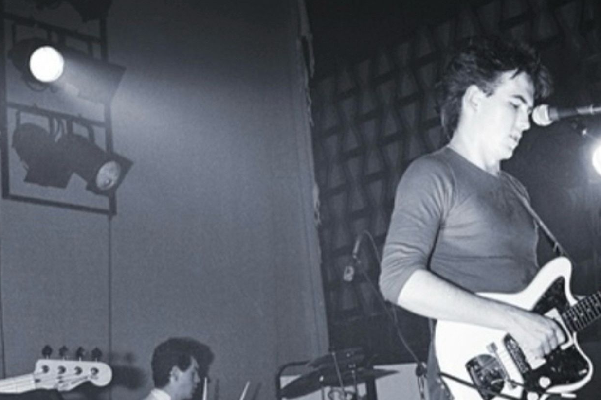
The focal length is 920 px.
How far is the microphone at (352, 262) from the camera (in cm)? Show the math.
Opposite edges: (360, 233), (347, 282)
Real size across the line of sight ≈ 24.8 cm
Apparent size = √((360 − 347)² + (282 − 233)²) = 51 px
Distance from the camera = focal length × real size / apparent size = 920 × 24.8 / 51 = 447.4 cm
